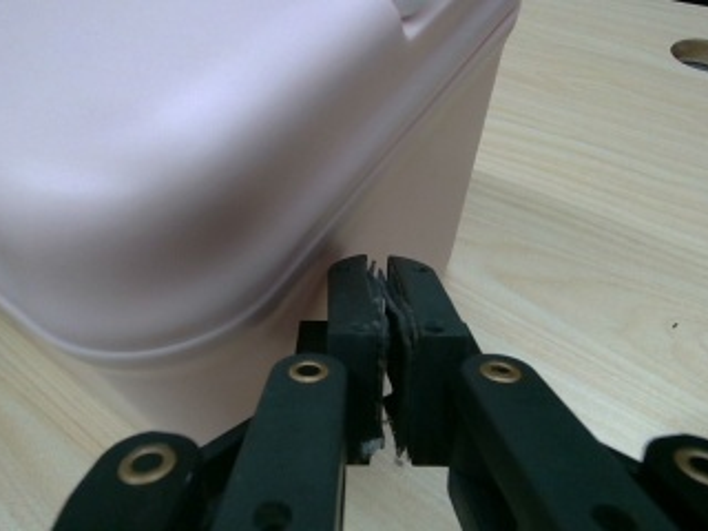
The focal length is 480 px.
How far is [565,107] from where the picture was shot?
32.2 cm

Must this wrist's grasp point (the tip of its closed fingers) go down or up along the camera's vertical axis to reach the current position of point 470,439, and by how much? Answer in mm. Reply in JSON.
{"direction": "down", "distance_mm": 19}

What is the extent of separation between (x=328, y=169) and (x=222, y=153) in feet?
0.074

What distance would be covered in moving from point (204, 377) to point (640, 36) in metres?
0.432

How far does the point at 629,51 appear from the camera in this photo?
0.366 m

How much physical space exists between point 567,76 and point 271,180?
1.108 feet

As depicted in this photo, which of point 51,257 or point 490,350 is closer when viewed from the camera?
point 51,257

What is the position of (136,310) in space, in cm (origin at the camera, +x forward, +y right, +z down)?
(7.3, -3.4, 0.7)

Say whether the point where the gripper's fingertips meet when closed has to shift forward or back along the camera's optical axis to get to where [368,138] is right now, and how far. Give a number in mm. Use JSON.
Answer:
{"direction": "back", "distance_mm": 19}

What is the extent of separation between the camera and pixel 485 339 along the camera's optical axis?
214 millimetres

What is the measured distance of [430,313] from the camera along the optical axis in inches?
3.29

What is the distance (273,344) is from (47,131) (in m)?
0.053

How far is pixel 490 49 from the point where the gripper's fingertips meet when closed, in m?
0.093

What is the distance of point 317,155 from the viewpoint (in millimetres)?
83

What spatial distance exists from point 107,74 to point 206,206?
3.4cm

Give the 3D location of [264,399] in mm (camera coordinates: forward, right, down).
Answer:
(64, -12, 18)

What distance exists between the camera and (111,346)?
7.5 centimetres

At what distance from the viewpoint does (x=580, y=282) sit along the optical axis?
0.763 ft

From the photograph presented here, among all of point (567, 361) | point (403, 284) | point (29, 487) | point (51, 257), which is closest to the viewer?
point (51, 257)

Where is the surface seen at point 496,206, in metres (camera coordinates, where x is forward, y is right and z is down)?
(0.265, 0.077, -0.032)

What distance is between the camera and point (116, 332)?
0.074 m

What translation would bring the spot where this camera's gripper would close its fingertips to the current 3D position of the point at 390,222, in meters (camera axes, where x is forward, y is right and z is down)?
(0.029, 0.006, -0.019)

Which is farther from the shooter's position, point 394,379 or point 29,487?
point 29,487

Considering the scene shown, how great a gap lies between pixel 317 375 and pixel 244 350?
0.068 ft

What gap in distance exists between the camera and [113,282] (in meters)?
0.069

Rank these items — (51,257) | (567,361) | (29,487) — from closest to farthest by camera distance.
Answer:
(51,257) < (29,487) < (567,361)

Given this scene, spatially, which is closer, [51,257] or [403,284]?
[51,257]
